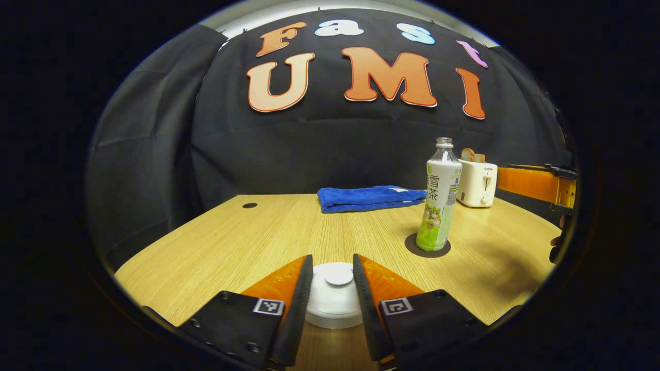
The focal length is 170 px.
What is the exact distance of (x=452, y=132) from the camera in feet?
1.641

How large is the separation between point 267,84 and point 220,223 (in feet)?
2.101

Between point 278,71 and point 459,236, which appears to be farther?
point 278,71

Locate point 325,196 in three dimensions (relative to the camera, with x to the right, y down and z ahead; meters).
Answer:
(-0.014, 0.035, 0.542)

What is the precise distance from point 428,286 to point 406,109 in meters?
0.606

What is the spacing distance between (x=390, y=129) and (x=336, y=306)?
0.603 metres

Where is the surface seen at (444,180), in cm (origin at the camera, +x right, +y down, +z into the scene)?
(17.5, -1.2, 20.7)

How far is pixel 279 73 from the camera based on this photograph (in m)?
0.515

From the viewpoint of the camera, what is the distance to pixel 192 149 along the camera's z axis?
59.7 cm

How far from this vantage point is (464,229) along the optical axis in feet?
0.970

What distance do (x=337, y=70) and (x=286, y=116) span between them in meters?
0.293

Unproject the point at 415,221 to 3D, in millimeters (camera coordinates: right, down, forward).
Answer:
(226, 103, 385)

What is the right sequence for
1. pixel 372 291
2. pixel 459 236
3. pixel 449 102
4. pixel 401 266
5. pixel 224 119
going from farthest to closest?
pixel 224 119 → pixel 449 102 → pixel 459 236 → pixel 401 266 → pixel 372 291

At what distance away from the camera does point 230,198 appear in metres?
0.742

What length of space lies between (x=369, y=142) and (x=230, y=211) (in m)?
0.587

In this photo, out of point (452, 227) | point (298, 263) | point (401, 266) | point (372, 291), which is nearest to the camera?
point (372, 291)

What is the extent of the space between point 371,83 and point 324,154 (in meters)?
0.366

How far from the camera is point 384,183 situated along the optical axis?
623 mm

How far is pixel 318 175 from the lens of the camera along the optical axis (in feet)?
2.144

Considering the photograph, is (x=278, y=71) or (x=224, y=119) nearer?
(x=278, y=71)

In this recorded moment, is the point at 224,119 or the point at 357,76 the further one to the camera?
the point at 224,119

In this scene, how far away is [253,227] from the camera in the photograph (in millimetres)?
406

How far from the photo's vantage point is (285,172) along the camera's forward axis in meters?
0.667
